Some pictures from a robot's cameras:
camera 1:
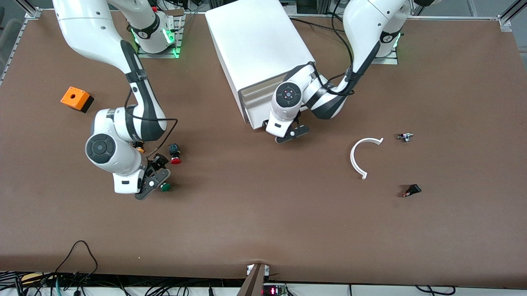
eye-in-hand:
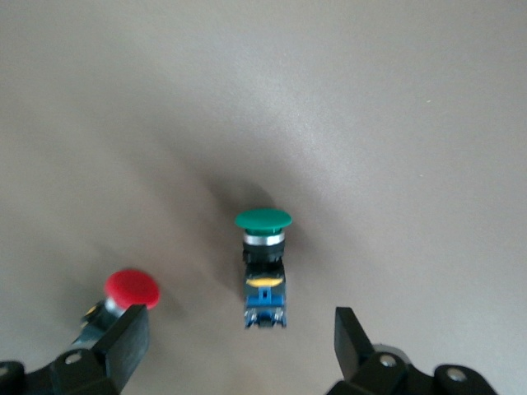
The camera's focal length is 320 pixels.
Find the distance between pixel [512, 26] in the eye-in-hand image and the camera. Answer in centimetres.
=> 21.5cm.
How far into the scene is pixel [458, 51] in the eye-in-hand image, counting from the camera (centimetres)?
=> 21.8cm.
